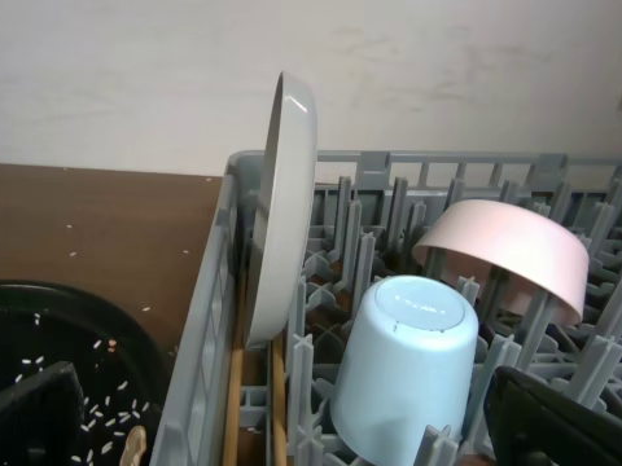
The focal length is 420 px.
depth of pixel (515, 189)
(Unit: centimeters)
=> 48.5 cm.
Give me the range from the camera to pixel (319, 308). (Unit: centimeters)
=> 36.3 cm.
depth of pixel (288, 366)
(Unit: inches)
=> 11.0 in.
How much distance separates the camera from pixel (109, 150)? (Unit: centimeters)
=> 63.7 cm.
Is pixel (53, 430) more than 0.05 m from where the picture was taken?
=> Yes.
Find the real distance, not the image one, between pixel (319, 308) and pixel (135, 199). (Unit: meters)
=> 0.337 m.
